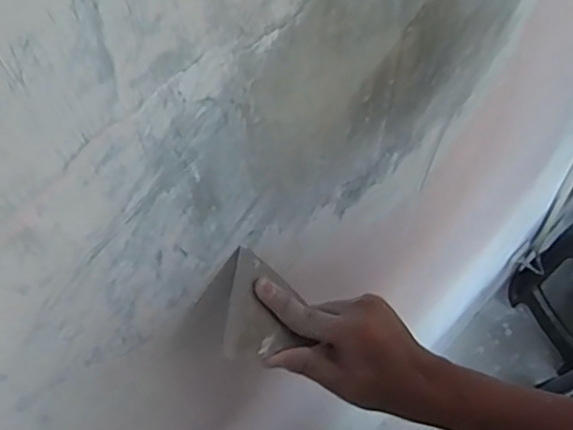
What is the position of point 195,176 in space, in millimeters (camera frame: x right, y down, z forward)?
(-46, -19, 285)

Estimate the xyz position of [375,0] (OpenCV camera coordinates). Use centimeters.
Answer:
(4.9, -11.7, 30.6)

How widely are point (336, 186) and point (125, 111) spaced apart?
0.699 feet

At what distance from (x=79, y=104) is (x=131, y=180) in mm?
51

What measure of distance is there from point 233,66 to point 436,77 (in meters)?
0.22

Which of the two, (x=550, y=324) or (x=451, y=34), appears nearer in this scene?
(x=451, y=34)

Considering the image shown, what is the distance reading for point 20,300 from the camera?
0.24 metres

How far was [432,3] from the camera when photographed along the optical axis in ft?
1.16

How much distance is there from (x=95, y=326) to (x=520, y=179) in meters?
0.90

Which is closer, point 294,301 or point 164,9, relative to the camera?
point 164,9

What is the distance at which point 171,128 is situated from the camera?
0.25m

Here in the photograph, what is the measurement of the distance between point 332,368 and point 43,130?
0.821ft

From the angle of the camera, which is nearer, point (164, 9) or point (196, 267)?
point (164, 9)

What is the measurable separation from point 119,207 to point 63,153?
46 mm

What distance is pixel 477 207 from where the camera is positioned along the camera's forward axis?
102.9cm

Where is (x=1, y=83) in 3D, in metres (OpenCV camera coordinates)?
(-0.091, -0.042, 0.185)

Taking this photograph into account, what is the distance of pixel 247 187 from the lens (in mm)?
325

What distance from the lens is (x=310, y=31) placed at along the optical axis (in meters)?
0.28

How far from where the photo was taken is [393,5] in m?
0.32

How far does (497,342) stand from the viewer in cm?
161.7

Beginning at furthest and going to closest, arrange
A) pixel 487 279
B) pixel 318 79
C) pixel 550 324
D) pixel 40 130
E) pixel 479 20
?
pixel 550 324
pixel 487 279
pixel 479 20
pixel 318 79
pixel 40 130

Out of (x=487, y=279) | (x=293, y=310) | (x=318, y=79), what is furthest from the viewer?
(x=487, y=279)

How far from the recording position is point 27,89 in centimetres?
19.2
